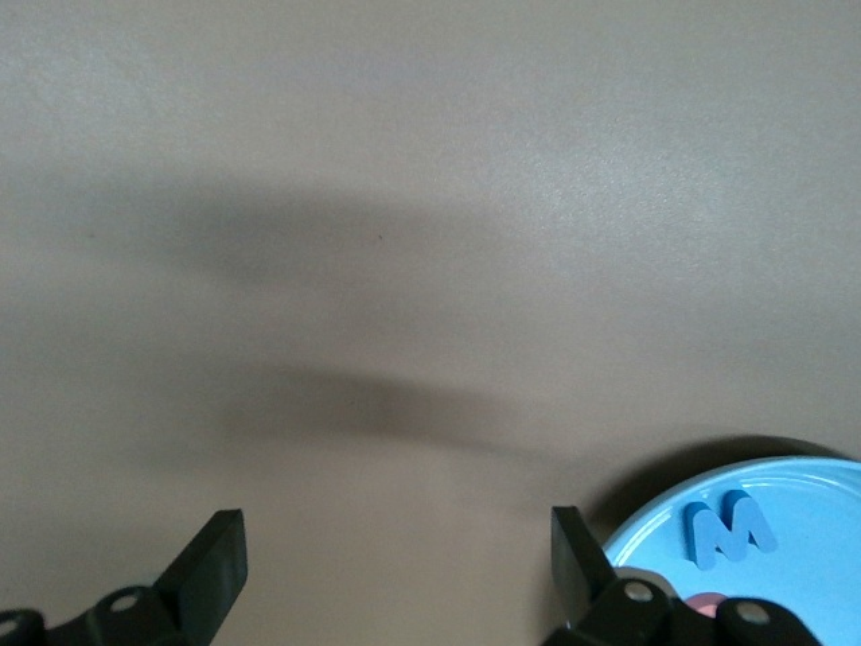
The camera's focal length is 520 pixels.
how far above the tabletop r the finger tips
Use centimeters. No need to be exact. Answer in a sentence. I'd estimate 8 cm.
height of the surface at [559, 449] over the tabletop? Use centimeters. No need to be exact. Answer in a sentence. Its height is 0 cm.
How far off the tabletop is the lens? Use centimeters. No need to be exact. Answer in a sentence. The camera is at 23 cm.
